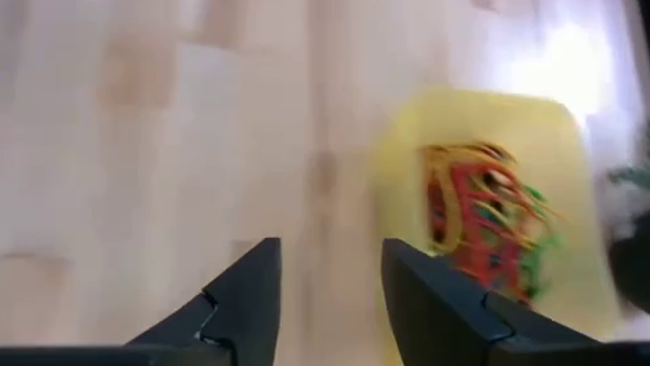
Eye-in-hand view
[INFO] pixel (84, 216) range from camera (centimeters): 22.8
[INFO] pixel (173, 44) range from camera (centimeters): 27.0
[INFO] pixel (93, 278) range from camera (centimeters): 22.2
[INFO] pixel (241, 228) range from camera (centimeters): 25.7
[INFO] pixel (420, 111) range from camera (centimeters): 26.0
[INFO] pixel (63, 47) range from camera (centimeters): 24.6
